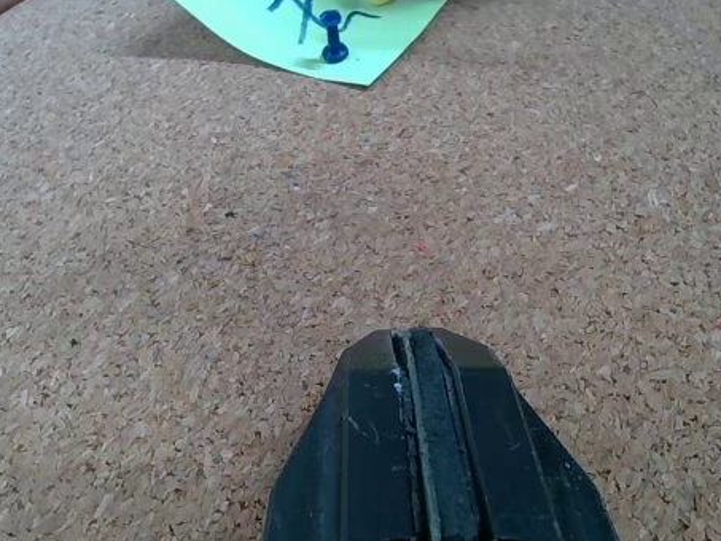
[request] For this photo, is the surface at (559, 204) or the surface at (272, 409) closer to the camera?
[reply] the surface at (272, 409)
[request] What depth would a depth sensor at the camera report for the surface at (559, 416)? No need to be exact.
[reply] 0.10 metres
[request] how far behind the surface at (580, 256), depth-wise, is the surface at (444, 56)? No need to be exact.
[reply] 0.05 metres
